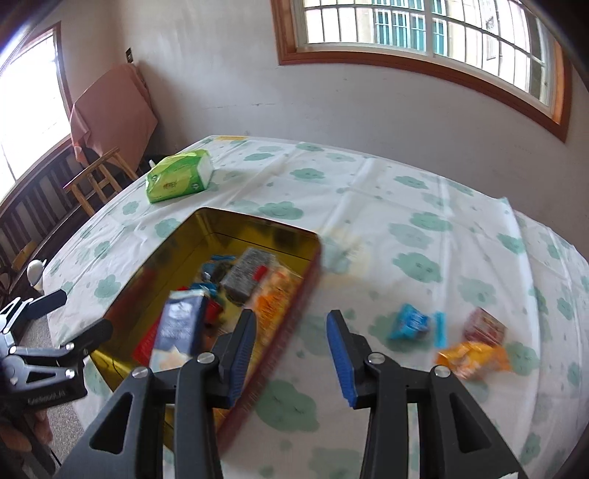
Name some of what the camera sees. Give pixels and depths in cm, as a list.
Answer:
- blue packet (411, 325): 18.1 cm

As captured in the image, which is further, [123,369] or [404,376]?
[123,369]

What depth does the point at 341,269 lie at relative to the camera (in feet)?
0.844

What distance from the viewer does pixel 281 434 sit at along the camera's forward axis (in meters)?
0.147

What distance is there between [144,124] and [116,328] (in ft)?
7.405

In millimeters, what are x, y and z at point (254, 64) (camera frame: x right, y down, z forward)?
(-204, -1115, 967)

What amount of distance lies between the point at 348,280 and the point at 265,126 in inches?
51.85

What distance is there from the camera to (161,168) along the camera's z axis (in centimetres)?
38.7

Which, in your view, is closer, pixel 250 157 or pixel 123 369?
pixel 123 369

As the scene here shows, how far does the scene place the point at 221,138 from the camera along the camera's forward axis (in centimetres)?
64.3

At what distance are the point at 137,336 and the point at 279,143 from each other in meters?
0.523

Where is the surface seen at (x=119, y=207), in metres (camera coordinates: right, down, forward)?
(-0.418, -0.116, 0.432)

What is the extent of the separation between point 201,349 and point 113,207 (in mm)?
496

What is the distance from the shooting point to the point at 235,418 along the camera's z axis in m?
0.136

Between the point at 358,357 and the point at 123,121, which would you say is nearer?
the point at 358,357

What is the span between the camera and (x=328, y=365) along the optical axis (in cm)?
18.6

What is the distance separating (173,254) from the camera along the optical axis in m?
0.264

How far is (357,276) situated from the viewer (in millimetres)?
248
